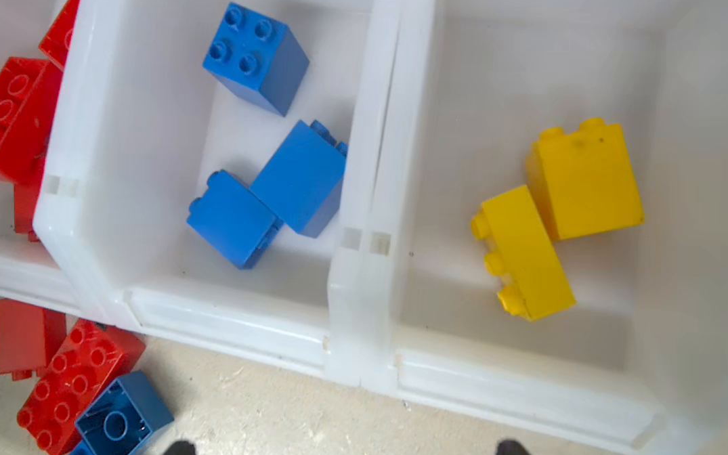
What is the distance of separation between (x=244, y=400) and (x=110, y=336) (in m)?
0.08

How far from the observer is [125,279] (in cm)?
20.1

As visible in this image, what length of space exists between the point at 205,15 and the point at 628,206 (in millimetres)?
212

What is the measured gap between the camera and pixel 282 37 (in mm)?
204

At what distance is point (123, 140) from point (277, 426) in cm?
14.7

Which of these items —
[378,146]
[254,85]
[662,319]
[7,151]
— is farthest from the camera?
[7,151]

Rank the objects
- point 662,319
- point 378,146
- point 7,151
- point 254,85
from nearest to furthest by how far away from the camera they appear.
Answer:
point 378,146 < point 662,319 < point 254,85 < point 7,151

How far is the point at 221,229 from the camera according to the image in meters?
0.23

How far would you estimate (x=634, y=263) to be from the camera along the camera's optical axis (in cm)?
21.0

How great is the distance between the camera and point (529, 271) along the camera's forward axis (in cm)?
18.6

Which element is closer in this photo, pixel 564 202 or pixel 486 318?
pixel 564 202

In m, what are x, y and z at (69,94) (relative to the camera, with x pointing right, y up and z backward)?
(-0.118, 0.050, -0.176)

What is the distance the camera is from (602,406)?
17.0cm

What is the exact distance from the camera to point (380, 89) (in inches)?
6.12

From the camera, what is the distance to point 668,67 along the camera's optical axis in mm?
205

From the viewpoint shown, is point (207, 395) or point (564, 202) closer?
point (564, 202)

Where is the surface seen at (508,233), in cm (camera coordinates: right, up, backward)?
(5.8, -0.2, -18.9)

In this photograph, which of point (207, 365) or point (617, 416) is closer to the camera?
point (617, 416)

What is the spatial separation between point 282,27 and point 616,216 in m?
0.16

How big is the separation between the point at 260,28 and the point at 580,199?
0.15 m

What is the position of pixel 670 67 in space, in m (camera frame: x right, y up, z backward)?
(0.134, 0.066, -0.203)

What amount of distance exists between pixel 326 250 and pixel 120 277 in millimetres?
96

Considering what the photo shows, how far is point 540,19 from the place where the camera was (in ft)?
0.71
